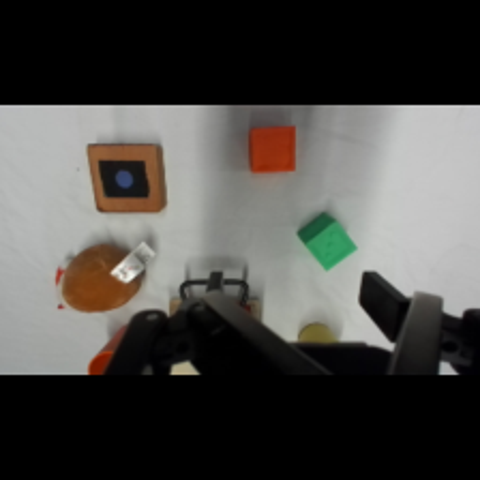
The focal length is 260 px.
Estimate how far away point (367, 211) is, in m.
0.415
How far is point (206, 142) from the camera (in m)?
0.378
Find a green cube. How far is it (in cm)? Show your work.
Pixel: (324, 236)
Edge pixels: (313, 222), (342, 260)
Apparent size = √((342 - 313)² + (260 - 222)²) = 48 px
Real size ≈ 6.9 cm
Depth = focal length × real size / apparent size = 260 × 6.9 / 48 = 37.4 cm
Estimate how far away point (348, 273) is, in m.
0.446
